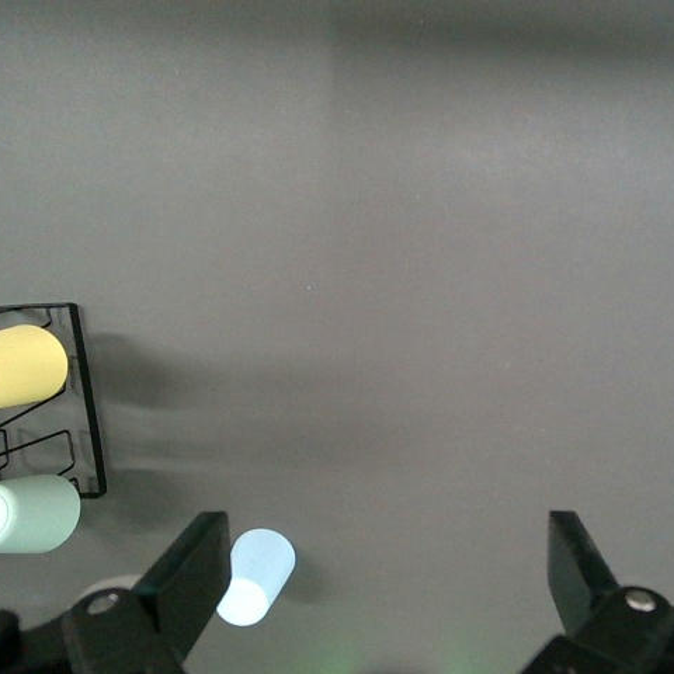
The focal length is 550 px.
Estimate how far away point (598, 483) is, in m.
0.623
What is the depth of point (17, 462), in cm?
62.8
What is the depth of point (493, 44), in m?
0.522
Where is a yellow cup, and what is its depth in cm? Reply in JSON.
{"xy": [11, 365], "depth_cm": 47.1}
